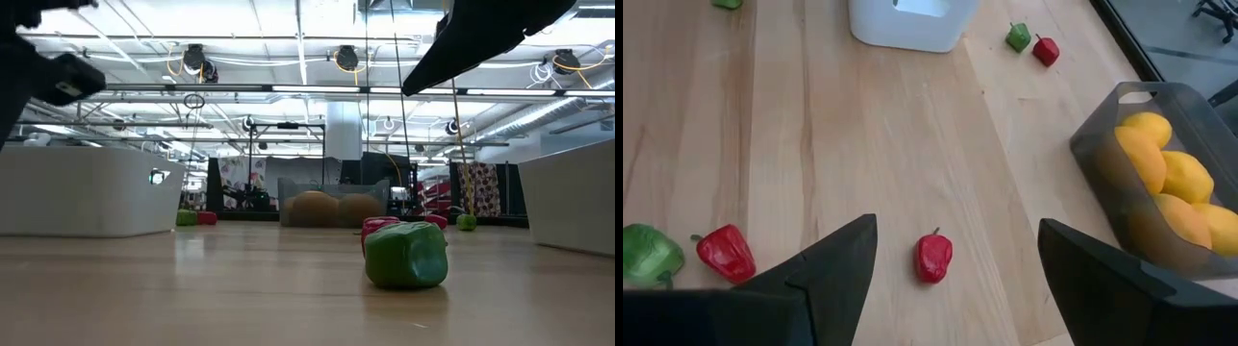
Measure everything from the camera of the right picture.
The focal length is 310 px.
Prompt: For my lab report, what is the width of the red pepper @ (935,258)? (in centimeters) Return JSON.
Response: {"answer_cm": 2.9}

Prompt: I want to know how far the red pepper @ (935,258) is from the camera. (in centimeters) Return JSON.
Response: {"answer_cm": 22.9}

